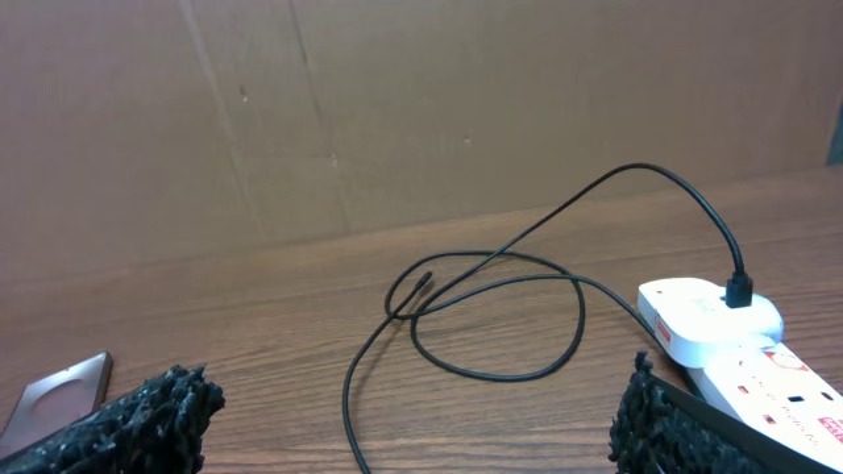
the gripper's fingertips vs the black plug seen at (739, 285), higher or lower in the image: lower
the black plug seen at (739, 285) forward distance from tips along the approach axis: 6.8in
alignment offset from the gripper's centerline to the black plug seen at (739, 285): 8.4in to the right, 3.0in down
